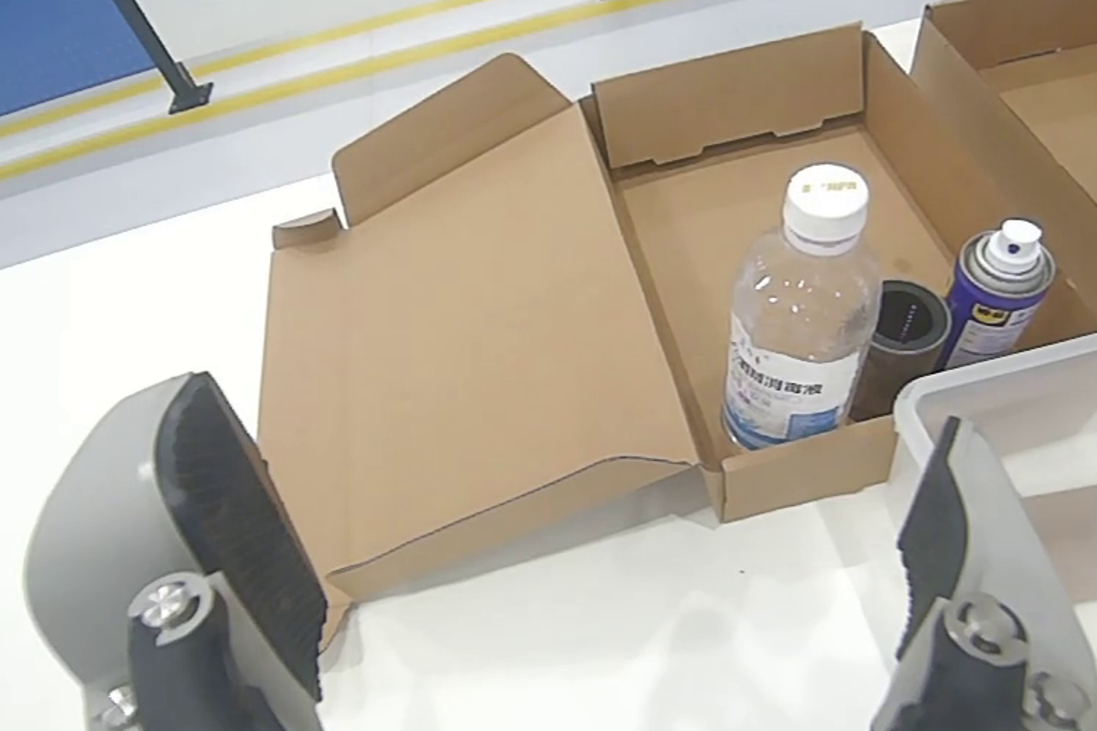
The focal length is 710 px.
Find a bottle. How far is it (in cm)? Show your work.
Location: (805, 303)
Opposite edges: (734, 301), (875, 314)
Size in pixels = sqrt((875 - 734)**2 + (314 - 301)**2) = 142 px
Actual size ~ 5.8 cm
Depth = focal length * actual size / size in pixels = 710 * 5.8 / 142 = 29.0 cm
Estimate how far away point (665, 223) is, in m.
0.515
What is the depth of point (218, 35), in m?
2.250
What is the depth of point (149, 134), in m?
2.258
